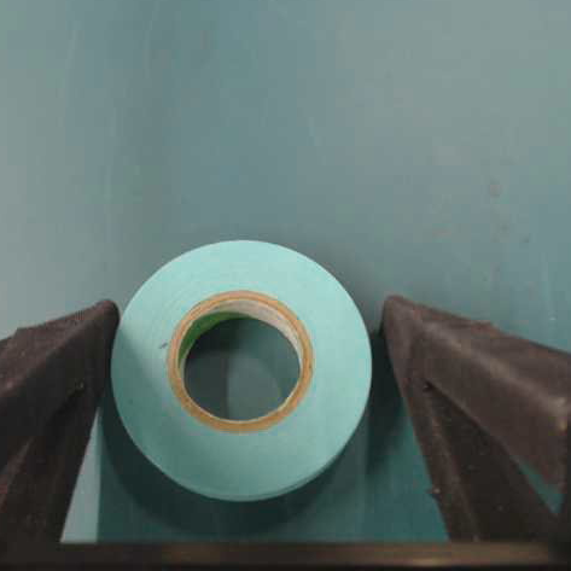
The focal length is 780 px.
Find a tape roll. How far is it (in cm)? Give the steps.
Location: (256, 459)
Opposite edges: (150, 460), (332, 277)
Apparent span = √((332 − 150)² + (460 − 277)²) = 258 px
Actual span ≈ 5.3 cm
Depth = focal length × actual span / apparent span = 780 × 5.3 / 258 = 16.0 cm
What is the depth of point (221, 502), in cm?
16.2
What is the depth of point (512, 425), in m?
0.11
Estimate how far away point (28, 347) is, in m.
0.12
